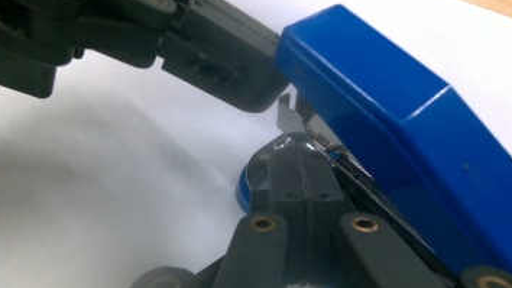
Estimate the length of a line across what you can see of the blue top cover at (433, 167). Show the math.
True size ~ 2.9 cm
Opposite edges: (394, 202), (482, 126)
Apparent size = sqrt((482 - 394)**2 + (202 - 126)**2) = 116 px
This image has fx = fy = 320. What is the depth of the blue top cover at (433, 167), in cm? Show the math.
Distance = focal length * true size / apparent size = 320 * 2.9 / 116 = 8.0 cm
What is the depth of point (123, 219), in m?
0.127
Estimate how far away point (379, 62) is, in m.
0.080
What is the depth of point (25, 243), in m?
0.122
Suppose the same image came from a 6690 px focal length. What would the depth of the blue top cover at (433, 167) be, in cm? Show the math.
Distance = focal length * true size / apparent size = 6690 * 2.9 / 116 = 167.2 cm
